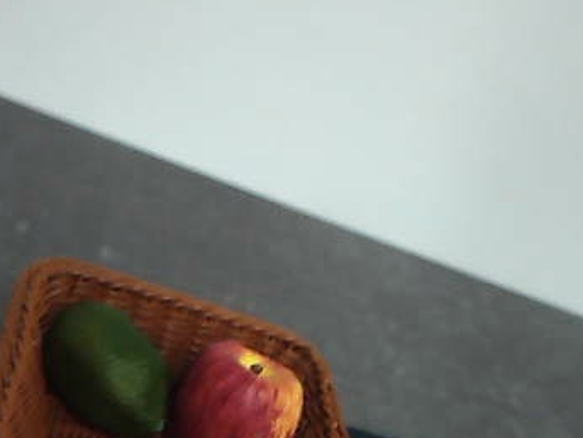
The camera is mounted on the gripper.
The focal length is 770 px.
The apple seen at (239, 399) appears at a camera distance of 41 cm.
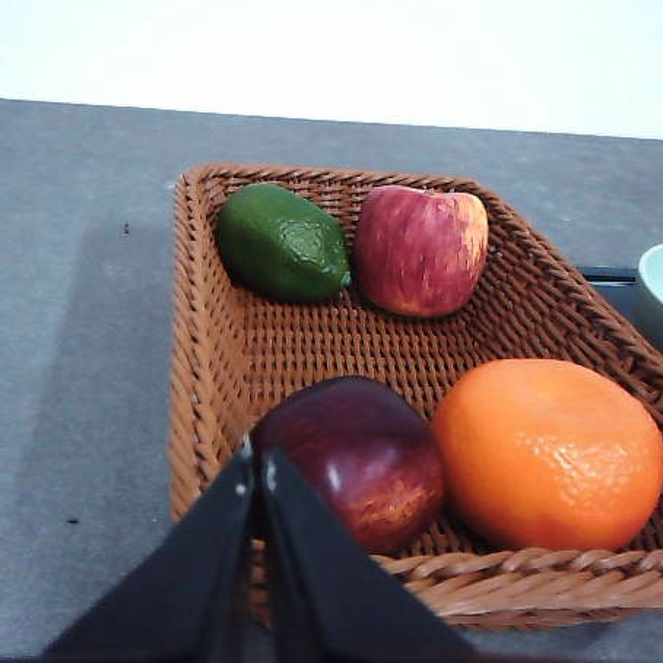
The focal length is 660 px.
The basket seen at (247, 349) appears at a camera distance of 34 cm.
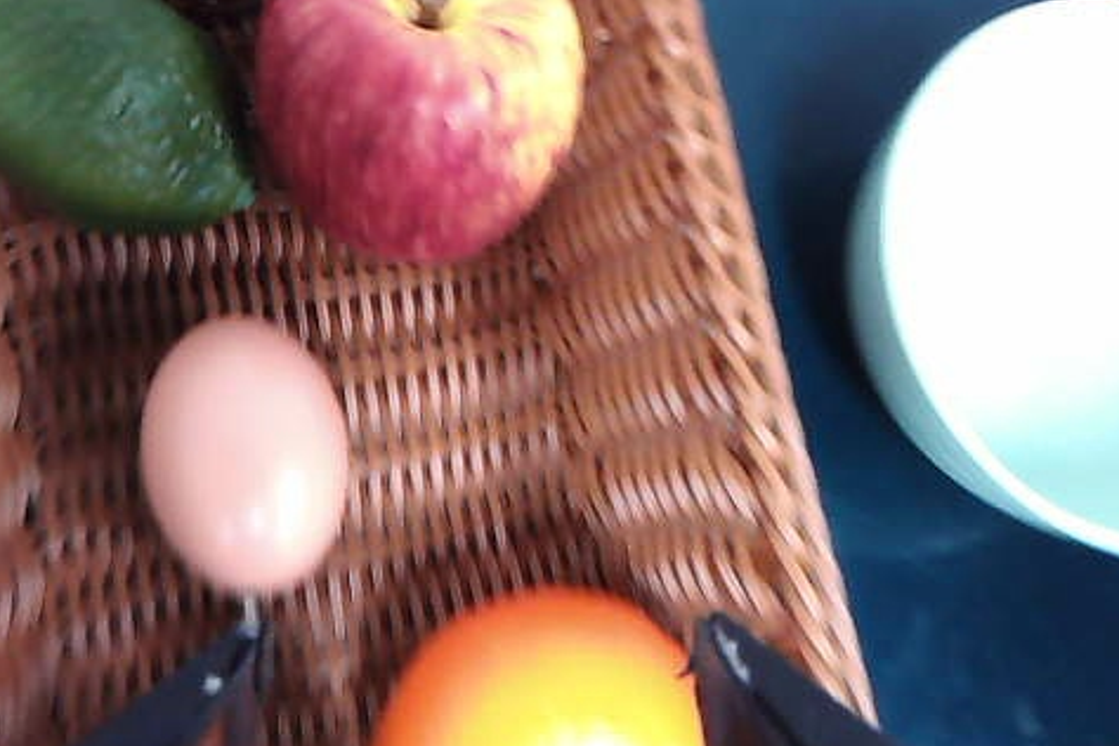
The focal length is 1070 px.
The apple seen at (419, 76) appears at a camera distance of 21 cm.
